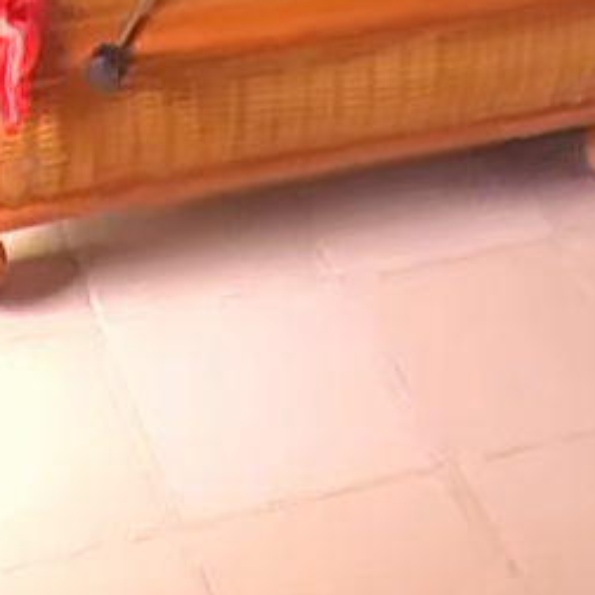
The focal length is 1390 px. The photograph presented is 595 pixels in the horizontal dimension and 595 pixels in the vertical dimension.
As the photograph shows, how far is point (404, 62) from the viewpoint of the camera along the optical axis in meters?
1.48

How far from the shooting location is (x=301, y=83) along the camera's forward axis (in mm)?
1497

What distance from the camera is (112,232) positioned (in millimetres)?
1568

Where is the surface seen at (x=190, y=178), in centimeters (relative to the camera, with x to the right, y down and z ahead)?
(-11.8, -13.1, 152.2)

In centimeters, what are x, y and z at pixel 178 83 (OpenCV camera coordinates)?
(-12.0, -21.5, 139.7)

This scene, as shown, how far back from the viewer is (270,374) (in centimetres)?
170.1

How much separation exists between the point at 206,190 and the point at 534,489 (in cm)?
48.2

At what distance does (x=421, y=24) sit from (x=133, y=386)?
56.0 cm

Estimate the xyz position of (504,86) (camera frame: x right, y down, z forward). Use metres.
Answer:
(0.220, -0.228, 1.536)

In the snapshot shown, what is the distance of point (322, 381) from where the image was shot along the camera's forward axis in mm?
1728

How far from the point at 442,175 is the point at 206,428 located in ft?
1.41

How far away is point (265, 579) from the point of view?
1.39 meters

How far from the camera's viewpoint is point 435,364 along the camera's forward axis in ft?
5.84

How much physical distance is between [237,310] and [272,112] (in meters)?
0.25

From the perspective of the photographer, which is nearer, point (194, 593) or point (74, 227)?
point (194, 593)

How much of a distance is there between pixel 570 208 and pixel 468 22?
14.93 inches

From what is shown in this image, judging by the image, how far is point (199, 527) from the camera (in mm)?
1351

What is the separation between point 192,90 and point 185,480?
619 mm

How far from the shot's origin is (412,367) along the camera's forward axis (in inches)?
69.15
